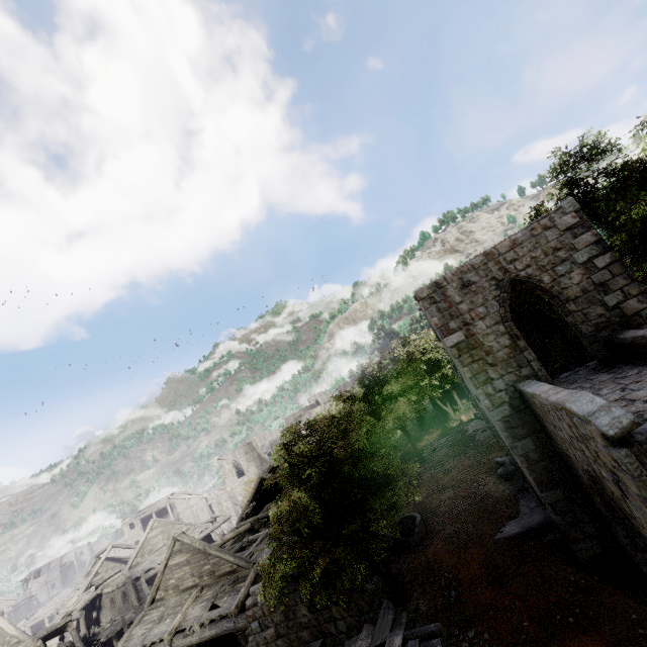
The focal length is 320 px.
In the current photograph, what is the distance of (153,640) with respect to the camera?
16500 mm

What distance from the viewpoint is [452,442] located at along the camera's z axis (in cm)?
2353

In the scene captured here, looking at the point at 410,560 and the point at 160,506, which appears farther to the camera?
the point at 160,506

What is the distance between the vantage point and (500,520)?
1359 cm

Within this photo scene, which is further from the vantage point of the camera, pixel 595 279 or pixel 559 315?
pixel 559 315

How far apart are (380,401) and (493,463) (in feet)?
24.7

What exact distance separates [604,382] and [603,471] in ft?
10.5

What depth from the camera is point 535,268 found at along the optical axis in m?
11.2

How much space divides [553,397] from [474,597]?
27.8 ft

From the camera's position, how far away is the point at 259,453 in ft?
182

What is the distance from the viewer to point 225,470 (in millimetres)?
50969

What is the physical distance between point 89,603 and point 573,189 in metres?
52.1

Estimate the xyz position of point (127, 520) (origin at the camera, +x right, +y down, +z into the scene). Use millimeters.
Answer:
(-31293, 31454, 51750)

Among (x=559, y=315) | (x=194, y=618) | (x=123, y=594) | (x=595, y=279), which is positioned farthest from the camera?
(x=123, y=594)

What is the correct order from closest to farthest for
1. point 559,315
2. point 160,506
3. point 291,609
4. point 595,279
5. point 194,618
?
point 595,279
point 291,609
point 559,315
point 194,618
point 160,506

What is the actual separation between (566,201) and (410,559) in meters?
15.3

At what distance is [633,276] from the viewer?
33.7ft

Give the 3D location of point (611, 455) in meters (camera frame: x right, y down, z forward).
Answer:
(5.08, 2.33, 5.71)

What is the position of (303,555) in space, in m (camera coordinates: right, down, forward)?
(-0.64, 7.55, 10.53)

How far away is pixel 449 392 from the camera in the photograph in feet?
121

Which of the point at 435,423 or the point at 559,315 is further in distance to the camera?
the point at 435,423

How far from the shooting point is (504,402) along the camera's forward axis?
11180mm

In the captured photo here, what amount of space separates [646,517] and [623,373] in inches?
179
